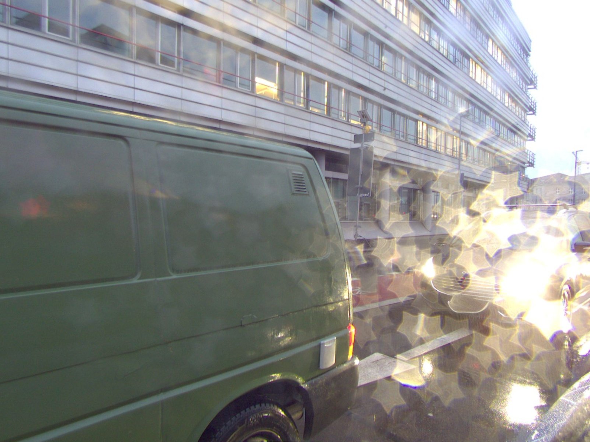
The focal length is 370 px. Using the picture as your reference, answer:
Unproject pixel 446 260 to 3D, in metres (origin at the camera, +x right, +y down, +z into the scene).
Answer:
(2.21, 0.56, 5.48)

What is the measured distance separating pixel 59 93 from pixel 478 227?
7.57 m

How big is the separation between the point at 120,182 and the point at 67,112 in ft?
0.95

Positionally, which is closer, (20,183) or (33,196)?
(20,183)

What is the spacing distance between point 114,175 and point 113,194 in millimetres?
65

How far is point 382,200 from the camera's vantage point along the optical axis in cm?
2158

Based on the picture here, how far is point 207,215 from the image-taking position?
139cm

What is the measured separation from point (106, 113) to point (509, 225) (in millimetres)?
8412

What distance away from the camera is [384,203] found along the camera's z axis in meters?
21.5

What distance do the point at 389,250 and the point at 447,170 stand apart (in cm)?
1328

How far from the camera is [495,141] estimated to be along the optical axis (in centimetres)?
3426

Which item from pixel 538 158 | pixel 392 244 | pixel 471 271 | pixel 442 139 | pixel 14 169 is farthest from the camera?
pixel 538 158

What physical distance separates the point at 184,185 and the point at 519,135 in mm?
48417

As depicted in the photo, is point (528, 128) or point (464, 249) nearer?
point (464, 249)

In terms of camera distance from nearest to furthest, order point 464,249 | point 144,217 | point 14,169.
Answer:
point 14,169 < point 144,217 < point 464,249

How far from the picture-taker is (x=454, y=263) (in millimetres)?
5400

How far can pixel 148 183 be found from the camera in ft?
4.72

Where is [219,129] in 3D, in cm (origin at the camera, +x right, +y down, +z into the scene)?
(-35, -41, 168)

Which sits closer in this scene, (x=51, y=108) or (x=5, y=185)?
(x=5, y=185)

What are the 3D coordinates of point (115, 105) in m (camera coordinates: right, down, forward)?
(-0.70, -0.43, 1.39)

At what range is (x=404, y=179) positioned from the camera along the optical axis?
24.7 meters

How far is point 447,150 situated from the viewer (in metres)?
26.8

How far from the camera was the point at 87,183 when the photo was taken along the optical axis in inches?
45.4
